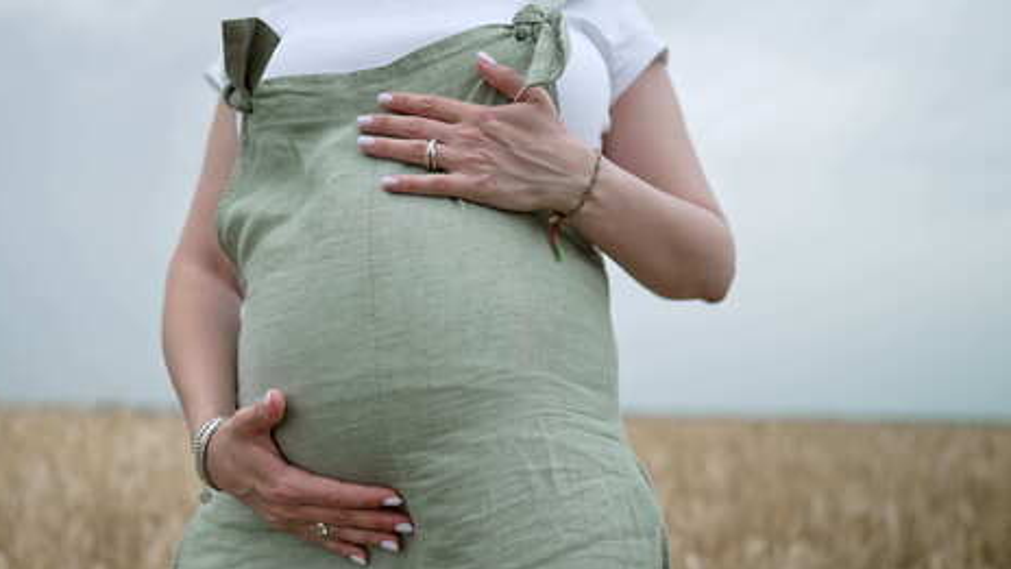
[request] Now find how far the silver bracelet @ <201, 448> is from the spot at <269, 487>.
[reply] Roughly 10.0 centimeters
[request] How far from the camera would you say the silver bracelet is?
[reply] Roughly 123.1 centimeters
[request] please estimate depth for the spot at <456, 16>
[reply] Roughly 119.7 centimeters
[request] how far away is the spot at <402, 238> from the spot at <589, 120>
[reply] Roughly 20.3 centimeters
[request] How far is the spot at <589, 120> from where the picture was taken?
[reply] Roughly 122.1 centimeters
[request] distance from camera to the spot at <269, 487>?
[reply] Roughly 115.5 centimeters
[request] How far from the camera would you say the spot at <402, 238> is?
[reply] Roughly 111.7 centimeters
